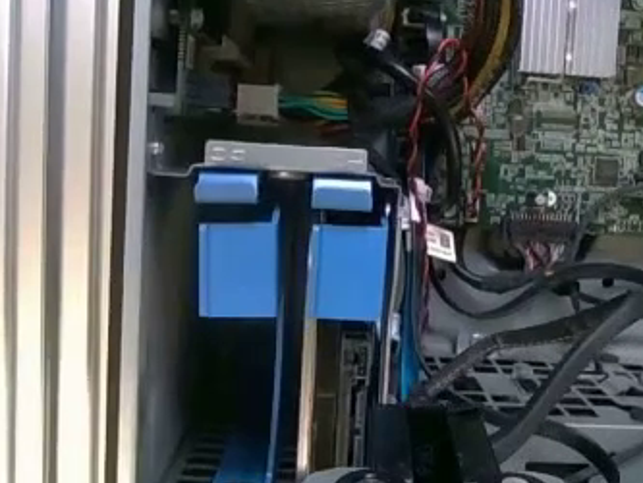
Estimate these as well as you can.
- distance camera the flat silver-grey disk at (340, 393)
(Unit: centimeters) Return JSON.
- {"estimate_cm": 22.1}
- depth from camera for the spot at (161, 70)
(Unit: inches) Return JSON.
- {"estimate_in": 8.6}
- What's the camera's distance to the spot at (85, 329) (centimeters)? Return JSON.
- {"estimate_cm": 36.3}
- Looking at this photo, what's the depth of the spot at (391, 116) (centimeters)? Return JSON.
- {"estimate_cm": 28.8}
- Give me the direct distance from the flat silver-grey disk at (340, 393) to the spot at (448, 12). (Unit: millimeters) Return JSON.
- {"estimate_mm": 189}
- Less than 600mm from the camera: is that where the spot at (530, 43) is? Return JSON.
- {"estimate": true}
